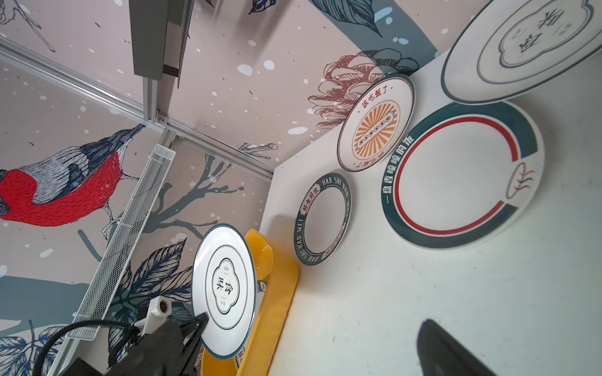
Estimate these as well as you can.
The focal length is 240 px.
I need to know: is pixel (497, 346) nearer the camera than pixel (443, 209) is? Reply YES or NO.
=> YES
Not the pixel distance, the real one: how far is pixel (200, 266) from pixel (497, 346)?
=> About 402 millimeters
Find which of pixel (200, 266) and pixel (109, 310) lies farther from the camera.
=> Pixel (109, 310)
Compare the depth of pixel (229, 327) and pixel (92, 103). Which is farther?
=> Pixel (92, 103)
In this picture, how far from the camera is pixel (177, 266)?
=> About 708 millimeters
